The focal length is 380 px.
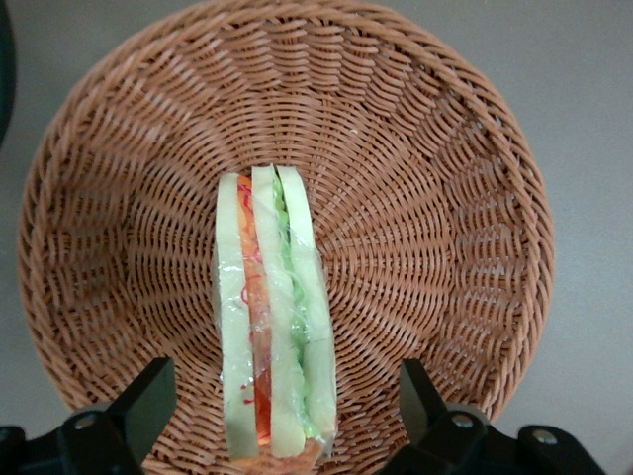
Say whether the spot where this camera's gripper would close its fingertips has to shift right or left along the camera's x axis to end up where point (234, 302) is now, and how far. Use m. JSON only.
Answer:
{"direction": "left", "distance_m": 0.027}

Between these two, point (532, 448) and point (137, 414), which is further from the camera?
point (137, 414)

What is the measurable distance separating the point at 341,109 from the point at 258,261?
4.56 inches

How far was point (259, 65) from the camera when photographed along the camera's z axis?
0.730 ft

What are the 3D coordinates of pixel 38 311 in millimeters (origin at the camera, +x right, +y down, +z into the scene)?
(-155, 38, 210)

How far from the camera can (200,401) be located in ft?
0.845

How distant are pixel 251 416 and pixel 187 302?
123 mm

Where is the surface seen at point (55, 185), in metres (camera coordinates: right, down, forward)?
(-0.142, -0.031, 0.205)

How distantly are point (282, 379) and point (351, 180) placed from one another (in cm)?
13.2

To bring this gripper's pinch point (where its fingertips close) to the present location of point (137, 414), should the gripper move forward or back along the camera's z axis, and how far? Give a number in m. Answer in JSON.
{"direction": "back", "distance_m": 0.046}

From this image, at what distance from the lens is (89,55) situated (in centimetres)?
24.6

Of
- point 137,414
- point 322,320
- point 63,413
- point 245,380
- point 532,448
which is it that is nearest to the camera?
point 532,448

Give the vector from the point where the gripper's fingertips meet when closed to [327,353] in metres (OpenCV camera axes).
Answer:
(0.016, -0.004, 0.005)

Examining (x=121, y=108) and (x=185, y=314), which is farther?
(x=185, y=314)

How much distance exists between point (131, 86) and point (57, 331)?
14.4 cm

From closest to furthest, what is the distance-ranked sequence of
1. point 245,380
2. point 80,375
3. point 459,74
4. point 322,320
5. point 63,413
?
point 245,380
point 322,320
point 459,74
point 80,375
point 63,413

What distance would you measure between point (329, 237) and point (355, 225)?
0.018 metres

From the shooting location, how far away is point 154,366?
137 mm

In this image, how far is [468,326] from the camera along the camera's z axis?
0.240 meters

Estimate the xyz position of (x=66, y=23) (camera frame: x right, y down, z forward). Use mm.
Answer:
(-161, -140, 243)

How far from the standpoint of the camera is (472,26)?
24.8 cm

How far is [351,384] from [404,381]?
13.2 cm

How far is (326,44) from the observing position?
20.7 centimetres

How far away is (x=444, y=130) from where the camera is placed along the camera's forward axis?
0.220 meters

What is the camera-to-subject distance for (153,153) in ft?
0.790

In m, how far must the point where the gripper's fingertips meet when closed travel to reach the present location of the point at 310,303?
0.030

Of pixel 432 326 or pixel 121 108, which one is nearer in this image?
pixel 121 108
